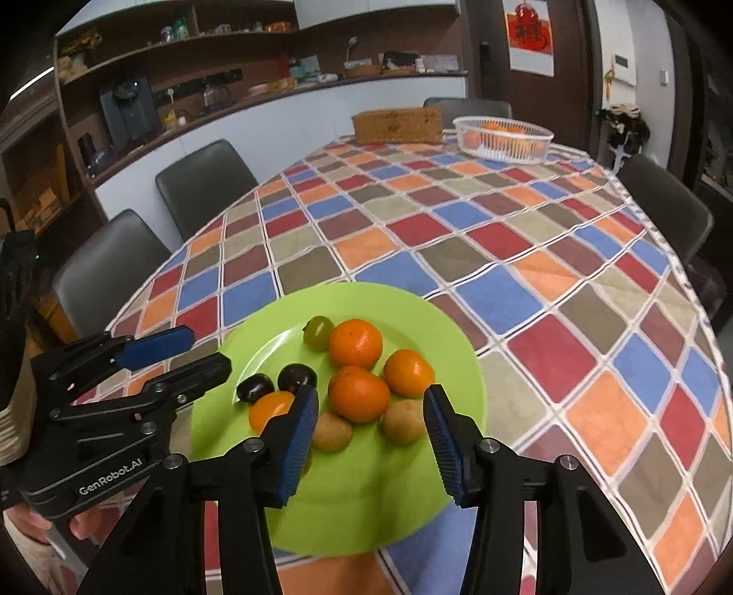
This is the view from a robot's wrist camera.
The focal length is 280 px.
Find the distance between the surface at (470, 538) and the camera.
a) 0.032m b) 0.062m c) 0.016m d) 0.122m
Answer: d
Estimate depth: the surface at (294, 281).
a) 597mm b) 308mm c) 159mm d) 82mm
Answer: b
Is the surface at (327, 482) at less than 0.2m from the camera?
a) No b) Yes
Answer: b
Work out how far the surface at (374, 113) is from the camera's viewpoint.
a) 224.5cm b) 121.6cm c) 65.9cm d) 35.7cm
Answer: c
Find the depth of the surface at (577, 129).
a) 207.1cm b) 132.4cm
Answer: b
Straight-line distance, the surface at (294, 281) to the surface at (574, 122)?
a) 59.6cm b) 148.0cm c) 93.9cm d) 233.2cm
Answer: d
